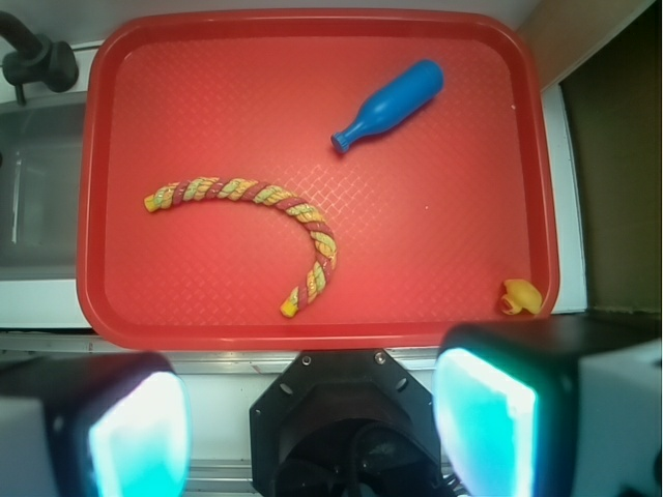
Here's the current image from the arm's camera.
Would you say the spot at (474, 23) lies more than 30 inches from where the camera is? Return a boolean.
false
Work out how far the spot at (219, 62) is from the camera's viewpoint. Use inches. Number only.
12.3
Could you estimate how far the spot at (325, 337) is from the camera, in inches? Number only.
11.2
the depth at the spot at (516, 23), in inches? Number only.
12.2
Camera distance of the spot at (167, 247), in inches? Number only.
11.8
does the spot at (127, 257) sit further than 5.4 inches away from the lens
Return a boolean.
true
